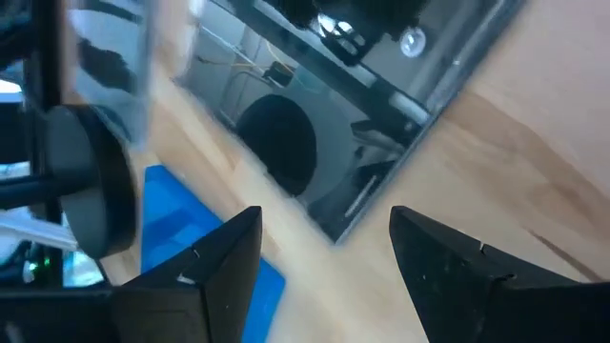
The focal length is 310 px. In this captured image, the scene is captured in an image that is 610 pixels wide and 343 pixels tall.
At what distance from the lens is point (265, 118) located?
0.509ft

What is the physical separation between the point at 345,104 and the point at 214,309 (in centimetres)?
9.0

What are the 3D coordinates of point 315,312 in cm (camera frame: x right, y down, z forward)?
(0.6, 7.3, 16.2)

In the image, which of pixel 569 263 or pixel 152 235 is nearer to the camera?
pixel 569 263

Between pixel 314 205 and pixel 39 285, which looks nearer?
pixel 314 205

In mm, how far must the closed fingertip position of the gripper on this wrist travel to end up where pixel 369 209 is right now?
26

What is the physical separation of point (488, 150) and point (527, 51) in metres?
0.03

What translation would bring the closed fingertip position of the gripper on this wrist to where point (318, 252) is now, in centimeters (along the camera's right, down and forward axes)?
(-0.3, 2.0, 4.2)

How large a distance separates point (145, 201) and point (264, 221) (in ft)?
0.43

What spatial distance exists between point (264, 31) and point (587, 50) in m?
0.12

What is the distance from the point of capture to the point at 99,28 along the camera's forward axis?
0.830 ft

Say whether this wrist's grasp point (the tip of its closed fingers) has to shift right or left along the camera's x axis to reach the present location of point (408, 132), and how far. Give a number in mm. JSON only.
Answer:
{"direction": "right", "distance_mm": 27}

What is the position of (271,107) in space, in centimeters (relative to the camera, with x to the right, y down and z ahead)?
(-1.6, -3.2, 15.1)

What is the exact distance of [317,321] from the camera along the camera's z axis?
0.16 metres

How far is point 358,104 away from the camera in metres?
0.12

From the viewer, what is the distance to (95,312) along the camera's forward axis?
3.4cm

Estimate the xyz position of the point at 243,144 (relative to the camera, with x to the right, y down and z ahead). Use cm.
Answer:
(-3.3, -1.5, 16.9)

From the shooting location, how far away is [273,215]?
166mm

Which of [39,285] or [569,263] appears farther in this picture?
[39,285]

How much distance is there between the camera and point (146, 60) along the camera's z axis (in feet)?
0.71

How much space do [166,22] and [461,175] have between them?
7.50 inches

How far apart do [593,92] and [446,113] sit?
0.118 ft

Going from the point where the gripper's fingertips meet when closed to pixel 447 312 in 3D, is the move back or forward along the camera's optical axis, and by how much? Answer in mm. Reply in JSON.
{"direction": "back", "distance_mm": 36}

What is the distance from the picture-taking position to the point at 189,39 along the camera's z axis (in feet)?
0.59

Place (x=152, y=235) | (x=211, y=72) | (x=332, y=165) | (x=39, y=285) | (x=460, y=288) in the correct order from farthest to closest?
(x=39, y=285) > (x=152, y=235) > (x=211, y=72) > (x=332, y=165) > (x=460, y=288)

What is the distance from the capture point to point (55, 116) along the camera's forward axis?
29.9 centimetres

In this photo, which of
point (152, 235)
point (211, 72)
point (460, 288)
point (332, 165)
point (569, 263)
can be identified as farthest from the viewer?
point (152, 235)
